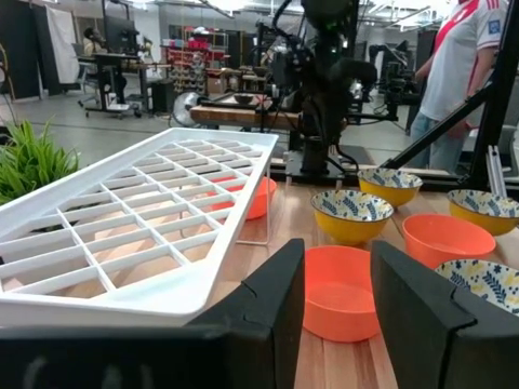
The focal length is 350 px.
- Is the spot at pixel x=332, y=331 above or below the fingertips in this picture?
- below
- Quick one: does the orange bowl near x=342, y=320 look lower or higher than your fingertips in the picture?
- lower
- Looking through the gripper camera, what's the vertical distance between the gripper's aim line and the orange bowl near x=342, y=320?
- down: 15.6 cm
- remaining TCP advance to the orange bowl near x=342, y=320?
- approximately 16.1 cm
